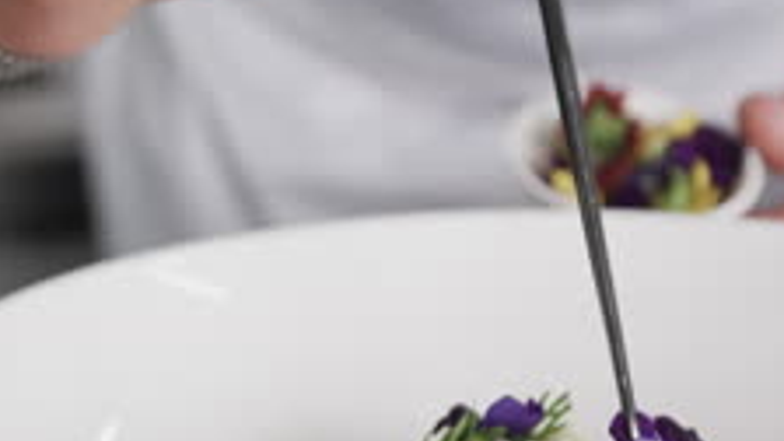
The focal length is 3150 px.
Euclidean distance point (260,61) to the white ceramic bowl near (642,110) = 7.3 inches.
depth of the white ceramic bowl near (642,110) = 34.5 inches.
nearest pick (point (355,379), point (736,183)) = Point (355,379).
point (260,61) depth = 40.4 inches.
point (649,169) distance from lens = 33.2 inches.
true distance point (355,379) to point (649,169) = 5.8 inches.
